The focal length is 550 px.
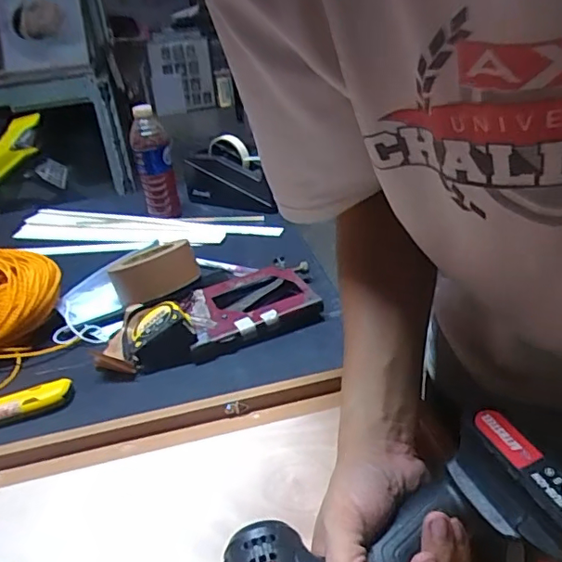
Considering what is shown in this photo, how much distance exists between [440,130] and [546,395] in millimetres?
293

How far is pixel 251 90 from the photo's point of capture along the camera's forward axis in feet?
1.164

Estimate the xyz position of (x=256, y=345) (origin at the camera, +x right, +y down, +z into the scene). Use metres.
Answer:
(-0.027, 0.071, 0.603)

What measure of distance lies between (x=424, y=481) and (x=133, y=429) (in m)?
0.275

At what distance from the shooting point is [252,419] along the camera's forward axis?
0.499 metres

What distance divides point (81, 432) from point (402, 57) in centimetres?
42.1

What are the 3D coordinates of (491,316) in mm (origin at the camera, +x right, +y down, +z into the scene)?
(183, 31, 477)

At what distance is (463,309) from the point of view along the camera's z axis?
49.0 centimetres

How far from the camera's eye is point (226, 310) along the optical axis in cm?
65.2

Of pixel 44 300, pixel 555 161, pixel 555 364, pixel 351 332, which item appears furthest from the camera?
pixel 44 300

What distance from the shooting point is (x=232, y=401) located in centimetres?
50.5

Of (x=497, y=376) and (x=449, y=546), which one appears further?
(x=497, y=376)

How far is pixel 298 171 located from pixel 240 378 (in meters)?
0.255

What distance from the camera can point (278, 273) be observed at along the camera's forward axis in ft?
2.358

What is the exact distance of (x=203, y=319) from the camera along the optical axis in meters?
0.643

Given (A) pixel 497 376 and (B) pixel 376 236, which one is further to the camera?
(A) pixel 497 376

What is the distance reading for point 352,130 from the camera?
36.4cm

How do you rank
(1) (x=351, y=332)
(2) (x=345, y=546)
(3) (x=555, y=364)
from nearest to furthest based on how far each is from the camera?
(2) (x=345, y=546), (1) (x=351, y=332), (3) (x=555, y=364)

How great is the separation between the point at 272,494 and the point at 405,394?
5.42 inches

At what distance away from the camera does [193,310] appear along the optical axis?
66.3 centimetres

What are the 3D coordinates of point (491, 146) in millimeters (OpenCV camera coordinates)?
(100, -63, 258)

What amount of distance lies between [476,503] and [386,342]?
119mm

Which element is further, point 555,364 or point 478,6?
point 555,364
